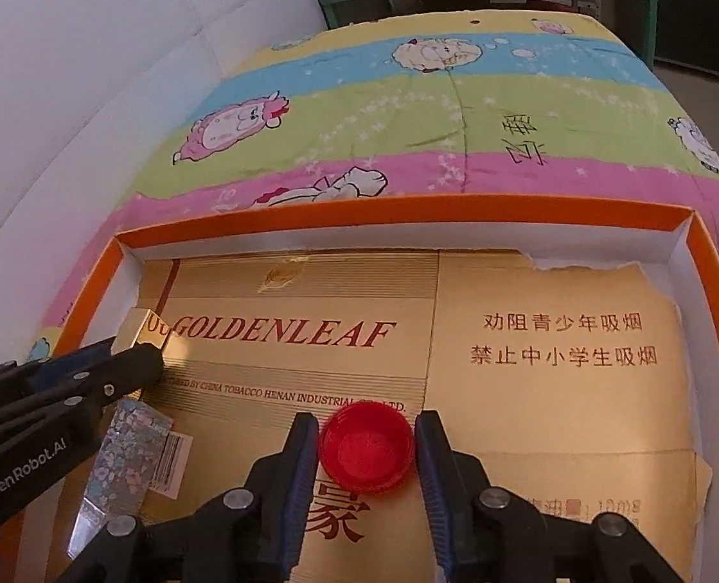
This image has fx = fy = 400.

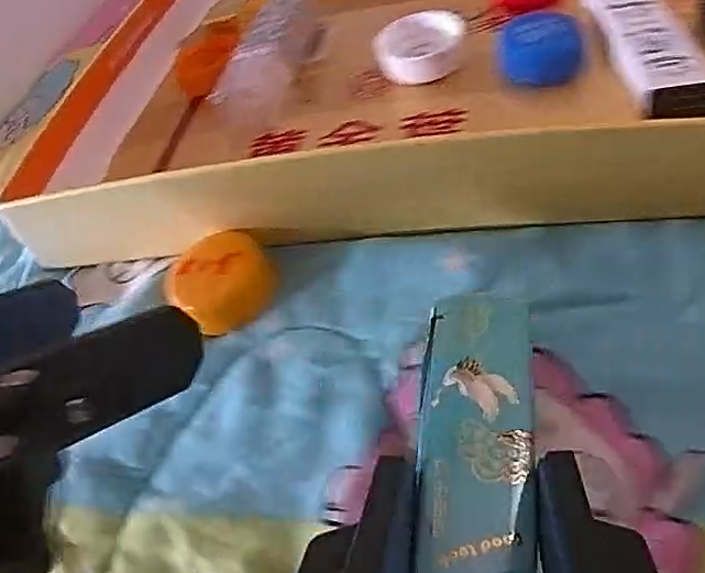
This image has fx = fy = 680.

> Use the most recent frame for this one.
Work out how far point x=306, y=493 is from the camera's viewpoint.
Roughly 14.7 centimetres from the viewpoint.
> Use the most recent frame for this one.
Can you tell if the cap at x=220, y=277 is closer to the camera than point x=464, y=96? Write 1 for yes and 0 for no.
1
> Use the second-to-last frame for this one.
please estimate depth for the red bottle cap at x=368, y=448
The depth is 12.5 centimetres.
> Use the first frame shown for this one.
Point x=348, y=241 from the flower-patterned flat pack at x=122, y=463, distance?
Roughly 13.6 centimetres in a straight line.
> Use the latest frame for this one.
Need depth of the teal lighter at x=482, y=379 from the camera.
The teal lighter at x=482, y=379 sits about 13.0 centimetres away.
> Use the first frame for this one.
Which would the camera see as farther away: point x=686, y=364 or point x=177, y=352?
Point x=177, y=352 is deeper.
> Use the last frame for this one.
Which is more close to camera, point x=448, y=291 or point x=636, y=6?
Point x=448, y=291 is in front.
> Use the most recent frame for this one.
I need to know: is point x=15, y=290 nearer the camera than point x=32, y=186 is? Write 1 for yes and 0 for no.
1
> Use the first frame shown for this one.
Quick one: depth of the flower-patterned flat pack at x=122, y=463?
Depth: 12.6 centimetres.
